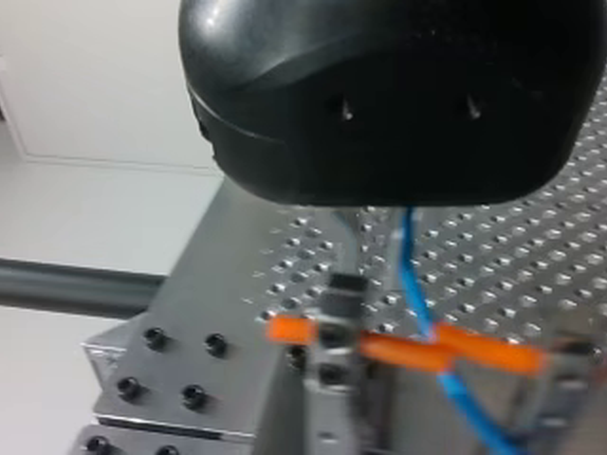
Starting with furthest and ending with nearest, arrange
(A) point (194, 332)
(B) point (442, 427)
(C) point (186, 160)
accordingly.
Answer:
1. (C) point (186, 160)
2. (A) point (194, 332)
3. (B) point (442, 427)

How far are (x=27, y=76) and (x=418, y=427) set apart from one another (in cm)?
162.7

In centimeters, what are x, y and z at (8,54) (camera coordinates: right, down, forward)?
(-76.5, -45.0, 154.9)

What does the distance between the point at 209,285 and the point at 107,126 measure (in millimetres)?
1444

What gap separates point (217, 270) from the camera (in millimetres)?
325

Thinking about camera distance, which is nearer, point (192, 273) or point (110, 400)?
point (110, 400)

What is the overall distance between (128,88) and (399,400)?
1452mm

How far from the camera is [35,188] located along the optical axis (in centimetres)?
165.6

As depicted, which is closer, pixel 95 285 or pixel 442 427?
pixel 442 427

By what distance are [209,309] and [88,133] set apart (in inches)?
59.33

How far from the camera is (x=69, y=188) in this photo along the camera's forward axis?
1650 mm

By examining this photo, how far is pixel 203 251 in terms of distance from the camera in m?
0.34

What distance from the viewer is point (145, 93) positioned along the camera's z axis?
5.045ft

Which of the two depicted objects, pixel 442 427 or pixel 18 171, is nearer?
pixel 442 427

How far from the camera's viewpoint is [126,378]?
26.4cm

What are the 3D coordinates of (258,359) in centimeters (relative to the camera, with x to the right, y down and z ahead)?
(-2.1, 6.2, 27.2)

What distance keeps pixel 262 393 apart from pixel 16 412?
1010 mm

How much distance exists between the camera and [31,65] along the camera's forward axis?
1.56 m

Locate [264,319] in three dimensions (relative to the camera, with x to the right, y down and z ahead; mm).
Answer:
(-20, 48, 298)

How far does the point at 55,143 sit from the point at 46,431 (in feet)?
3.07

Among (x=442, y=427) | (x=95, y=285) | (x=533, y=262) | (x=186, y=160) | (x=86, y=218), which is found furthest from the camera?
(x=186, y=160)

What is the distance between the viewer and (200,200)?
158.0 centimetres

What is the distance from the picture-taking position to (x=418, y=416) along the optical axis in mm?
245
